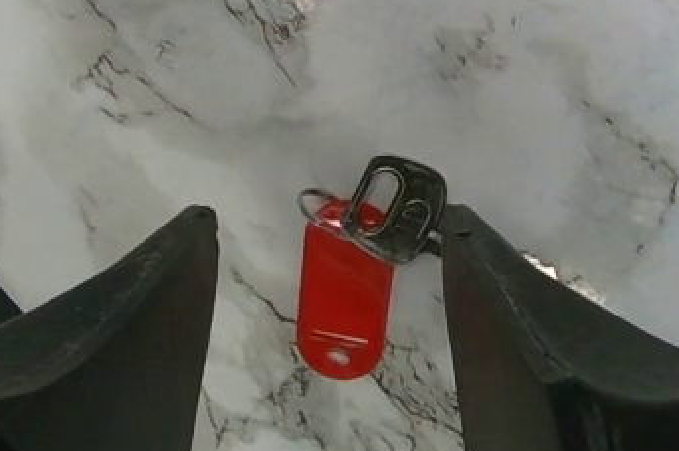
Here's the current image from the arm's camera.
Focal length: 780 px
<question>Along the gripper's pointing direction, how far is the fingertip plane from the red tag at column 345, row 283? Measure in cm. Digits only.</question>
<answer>1.0</answer>
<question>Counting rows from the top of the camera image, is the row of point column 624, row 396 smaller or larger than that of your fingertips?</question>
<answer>larger</answer>
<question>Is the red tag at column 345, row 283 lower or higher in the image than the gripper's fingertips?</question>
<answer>lower</answer>
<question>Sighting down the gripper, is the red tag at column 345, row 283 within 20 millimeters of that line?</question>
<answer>no</answer>
